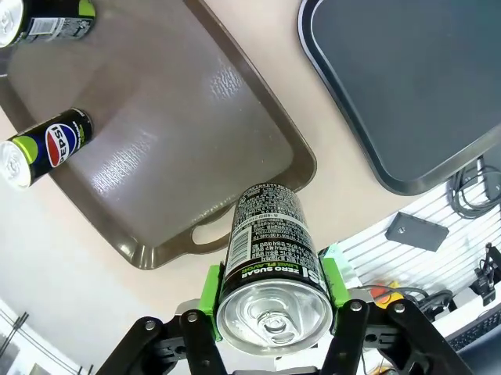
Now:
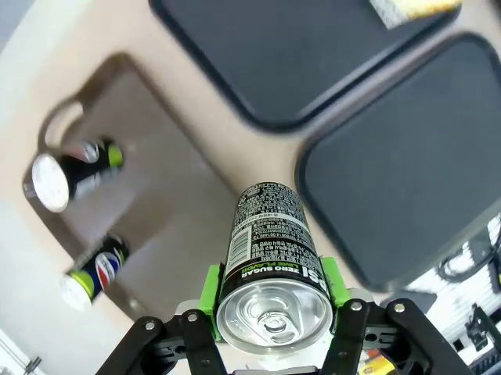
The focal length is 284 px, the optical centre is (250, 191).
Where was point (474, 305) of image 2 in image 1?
[489, 244]
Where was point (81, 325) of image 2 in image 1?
[44, 247]
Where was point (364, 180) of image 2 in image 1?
[380, 38]
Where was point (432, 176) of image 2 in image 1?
[456, 51]
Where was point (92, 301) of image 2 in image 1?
[34, 178]
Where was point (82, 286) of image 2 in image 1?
[21, 150]
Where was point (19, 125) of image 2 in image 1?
out of view
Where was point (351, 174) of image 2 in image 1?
[366, 28]
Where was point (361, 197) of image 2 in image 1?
[377, 58]
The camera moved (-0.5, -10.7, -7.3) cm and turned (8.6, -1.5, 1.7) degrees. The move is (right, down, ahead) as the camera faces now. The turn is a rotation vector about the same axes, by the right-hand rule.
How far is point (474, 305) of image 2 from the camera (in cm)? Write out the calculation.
Match in image 1: (489, 244)
Lens distortion: too large to triangulate
Depth by eye: about 48.6 cm
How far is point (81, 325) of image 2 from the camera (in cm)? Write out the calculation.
Match in image 1: (44, 247)
Lens distortion: too large to triangulate
Depth by eye: about 47.6 cm
